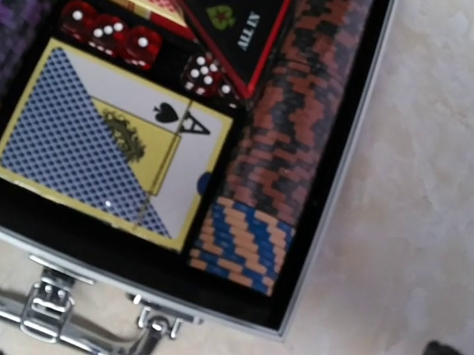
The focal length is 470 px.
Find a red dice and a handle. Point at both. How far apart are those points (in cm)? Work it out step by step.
Red dice: pixel (142, 47), depth ≈ 21.3 cm
Handle: pixel (44, 317), depth ≈ 19.1 cm
Offset across the image ≈ 12.7 cm
Depth offset = 21.3 - 19.1 = 2.2 cm
Total distance = sqrt(offset across the image^2 + depth offset^2) = sqrt(12.7^2 + 2.2^2) = 12.9 cm
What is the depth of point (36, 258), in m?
0.179
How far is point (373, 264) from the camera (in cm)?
24.6
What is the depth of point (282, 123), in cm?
19.9
